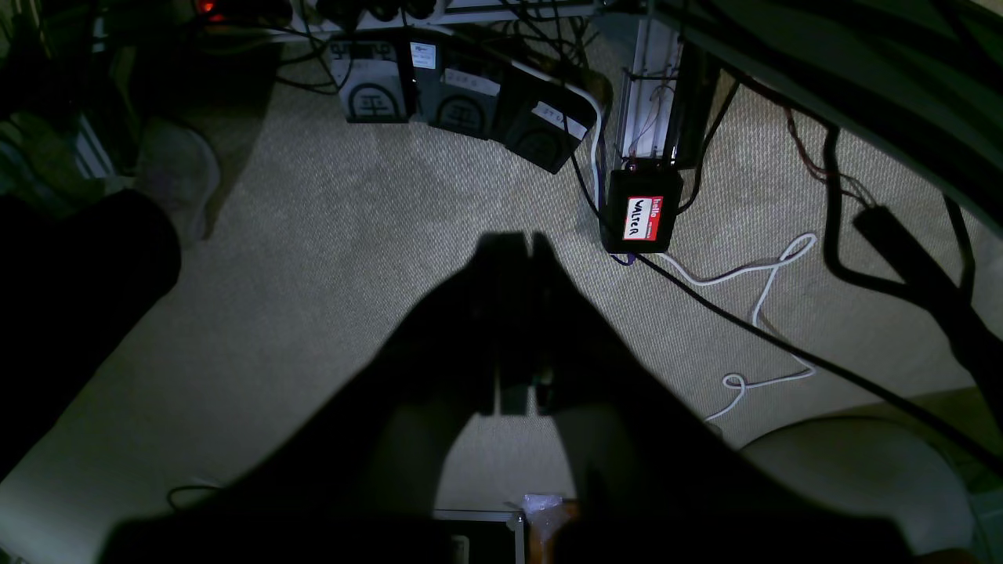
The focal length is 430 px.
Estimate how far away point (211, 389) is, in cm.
97.9
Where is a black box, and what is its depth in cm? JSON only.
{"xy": [641, 212], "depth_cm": 57.0}
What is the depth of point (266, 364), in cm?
92.7
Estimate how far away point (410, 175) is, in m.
0.678
